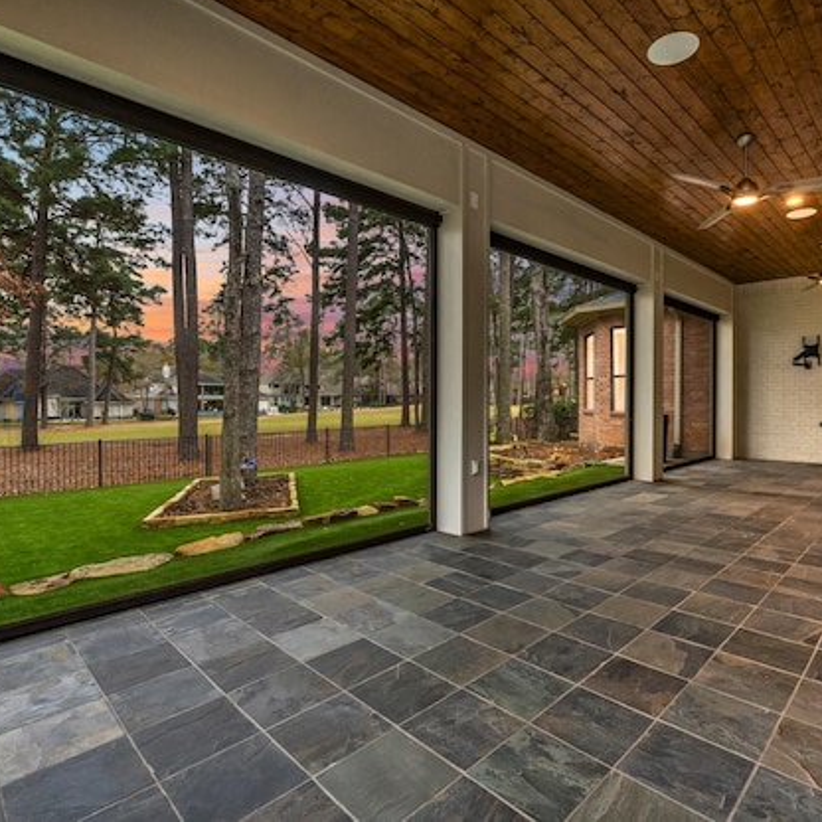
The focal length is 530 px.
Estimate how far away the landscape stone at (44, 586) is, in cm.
295.3
